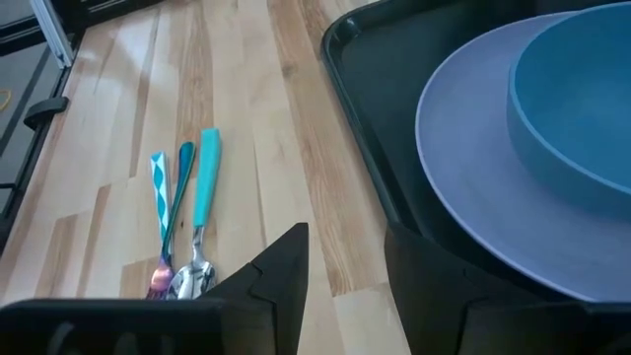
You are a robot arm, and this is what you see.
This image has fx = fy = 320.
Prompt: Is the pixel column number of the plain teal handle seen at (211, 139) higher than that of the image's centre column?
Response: No.

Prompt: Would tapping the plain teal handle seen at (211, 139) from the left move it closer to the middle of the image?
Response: Yes.

